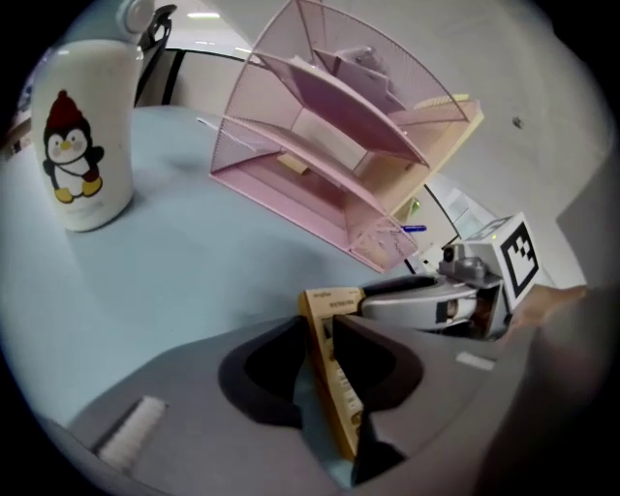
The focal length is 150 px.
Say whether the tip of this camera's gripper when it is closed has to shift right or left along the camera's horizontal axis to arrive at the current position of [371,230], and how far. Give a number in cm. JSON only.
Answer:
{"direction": "right", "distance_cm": 7.8}

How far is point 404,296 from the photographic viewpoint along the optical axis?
0.352 ft

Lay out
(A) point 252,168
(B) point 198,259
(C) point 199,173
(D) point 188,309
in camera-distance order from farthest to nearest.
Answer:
1. (A) point 252,168
2. (C) point 199,173
3. (B) point 198,259
4. (D) point 188,309

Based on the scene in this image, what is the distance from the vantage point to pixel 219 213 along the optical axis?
142 millimetres

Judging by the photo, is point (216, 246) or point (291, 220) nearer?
point (216, 246)

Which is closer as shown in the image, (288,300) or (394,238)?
(288,300)

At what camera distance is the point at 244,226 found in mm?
152

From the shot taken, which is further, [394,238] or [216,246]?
[394,238]

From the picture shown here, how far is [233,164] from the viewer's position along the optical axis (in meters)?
0.209

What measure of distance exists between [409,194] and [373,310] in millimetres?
141

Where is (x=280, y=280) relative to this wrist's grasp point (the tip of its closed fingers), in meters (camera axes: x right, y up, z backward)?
(-0.039, 0.021, -0.026)

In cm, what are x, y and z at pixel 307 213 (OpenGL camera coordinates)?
(-0.8, 5.5, -23.9)

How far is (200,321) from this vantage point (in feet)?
0.253

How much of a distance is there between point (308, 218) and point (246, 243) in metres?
0.116

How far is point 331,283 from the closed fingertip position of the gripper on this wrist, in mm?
64

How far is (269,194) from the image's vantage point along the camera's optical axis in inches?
8.56

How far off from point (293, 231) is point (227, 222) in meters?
0.084

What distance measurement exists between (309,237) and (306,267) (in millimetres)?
55

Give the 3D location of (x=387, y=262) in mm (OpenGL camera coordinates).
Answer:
(128, -26, -231)

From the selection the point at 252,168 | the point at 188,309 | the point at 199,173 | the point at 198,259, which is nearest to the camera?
the point at 188,309

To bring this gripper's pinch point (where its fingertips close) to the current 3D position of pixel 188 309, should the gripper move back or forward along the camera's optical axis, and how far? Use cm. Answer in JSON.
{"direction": "back", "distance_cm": 3.3}

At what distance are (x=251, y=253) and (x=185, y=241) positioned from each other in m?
0.061

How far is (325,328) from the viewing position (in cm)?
9.9

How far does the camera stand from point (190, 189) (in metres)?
0.136

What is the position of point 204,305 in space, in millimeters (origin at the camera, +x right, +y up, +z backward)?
(-76, -42, -85)

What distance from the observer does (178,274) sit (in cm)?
8.5

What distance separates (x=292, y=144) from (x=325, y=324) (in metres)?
0.200
